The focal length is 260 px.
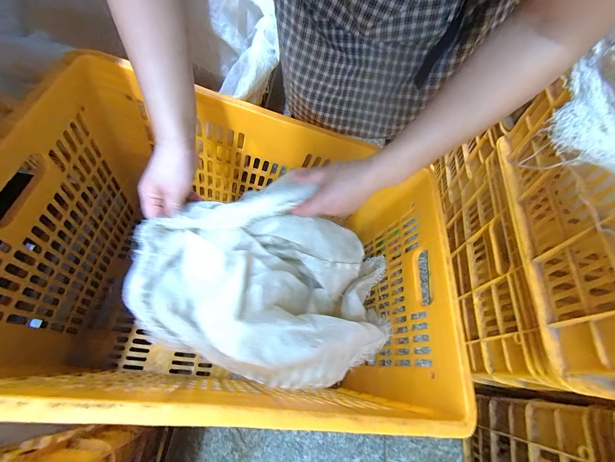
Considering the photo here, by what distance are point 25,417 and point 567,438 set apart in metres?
0.662

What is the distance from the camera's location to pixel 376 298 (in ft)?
2.084

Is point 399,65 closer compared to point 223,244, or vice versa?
point 223,244

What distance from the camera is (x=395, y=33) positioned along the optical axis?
1.368ft

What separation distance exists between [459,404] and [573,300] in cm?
20.5

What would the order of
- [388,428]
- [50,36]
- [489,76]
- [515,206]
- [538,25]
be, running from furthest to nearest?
[50,36], [515,206], [388,428], [489,76], [538,25]

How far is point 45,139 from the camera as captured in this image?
0.366 m

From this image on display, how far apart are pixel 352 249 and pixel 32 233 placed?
0.489m

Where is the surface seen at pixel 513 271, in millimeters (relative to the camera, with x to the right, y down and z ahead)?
(354, 69, 449)

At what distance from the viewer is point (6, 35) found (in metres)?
0.608

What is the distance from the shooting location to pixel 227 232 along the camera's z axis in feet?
1.187

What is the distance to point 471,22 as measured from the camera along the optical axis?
378 mm

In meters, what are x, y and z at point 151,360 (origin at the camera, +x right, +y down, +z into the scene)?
(-0.352, 0.290, 0.589)

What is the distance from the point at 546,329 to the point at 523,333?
52mm

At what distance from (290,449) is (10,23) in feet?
4.014

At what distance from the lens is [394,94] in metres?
0.495

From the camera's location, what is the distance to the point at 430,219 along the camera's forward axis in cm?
51.8

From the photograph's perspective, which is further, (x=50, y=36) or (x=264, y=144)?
(x=50, y=36)

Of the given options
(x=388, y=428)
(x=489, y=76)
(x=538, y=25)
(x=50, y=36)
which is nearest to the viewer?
(x=538, y=25)

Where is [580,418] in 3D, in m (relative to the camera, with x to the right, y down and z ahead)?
(0.388, 0.265, 0.371)

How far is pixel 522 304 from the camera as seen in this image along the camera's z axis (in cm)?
42.1

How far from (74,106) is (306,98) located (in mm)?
378

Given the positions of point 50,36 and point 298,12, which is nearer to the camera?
point 298,12
